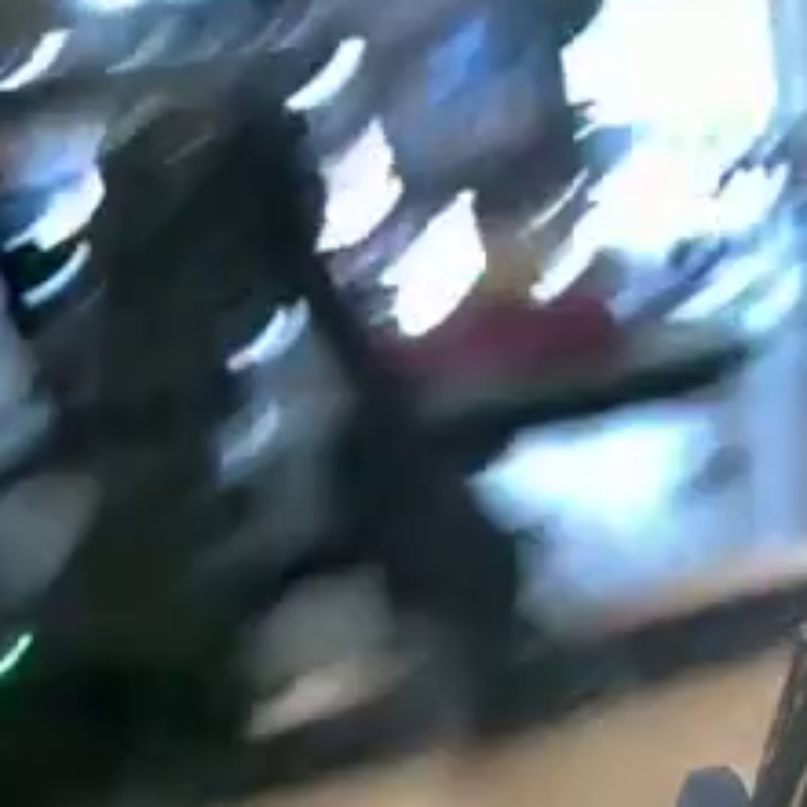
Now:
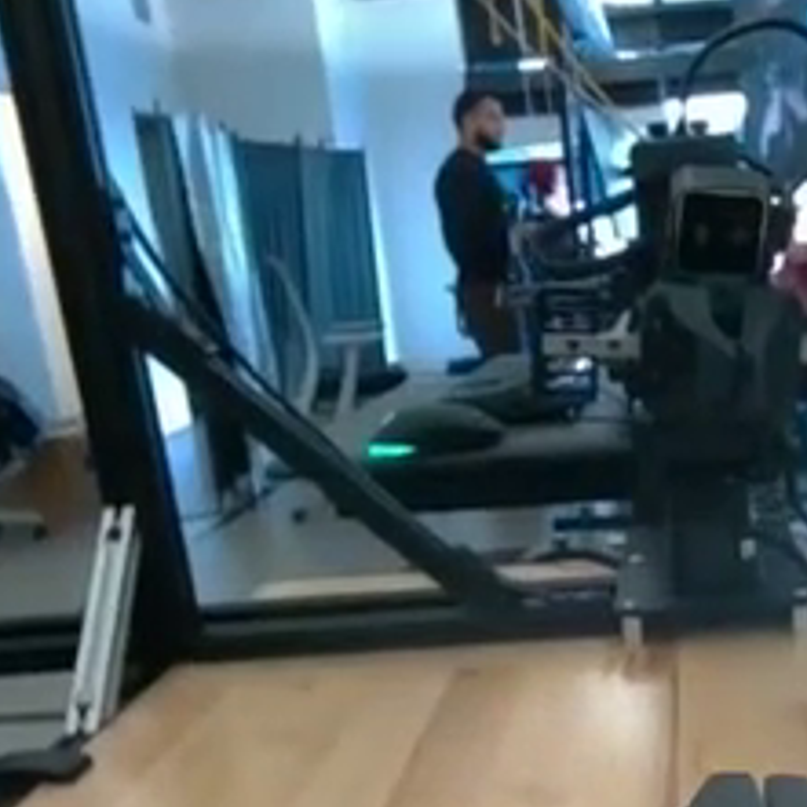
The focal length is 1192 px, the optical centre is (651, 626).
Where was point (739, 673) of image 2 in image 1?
[569, 774]
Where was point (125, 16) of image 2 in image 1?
out of view
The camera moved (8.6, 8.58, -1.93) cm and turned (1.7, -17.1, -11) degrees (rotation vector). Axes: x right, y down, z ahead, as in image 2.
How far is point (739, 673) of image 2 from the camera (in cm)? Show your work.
In image 1: (569, 774)
Lens distortion: small
Without the rotation = (569, 774) rotated by (-1.7, 17.1, 11) degrees = (897, 830)
Disparity in x = 897 - 739 = 158 px
Pixels from centre = 897 - 651 = 246 px
Depth = (focal length · move right - pixels from centre · move ahead) / disparity = (1192 · 8.6 - 246 · (-1.93)) / 158 = (10251.2 - (-474.78)) / 158 = 10725.98 / 158 = 67.9 cm
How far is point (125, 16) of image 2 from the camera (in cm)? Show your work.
In image 1: out of view, so can't triangulate
Depth ≈ 490.5 cm
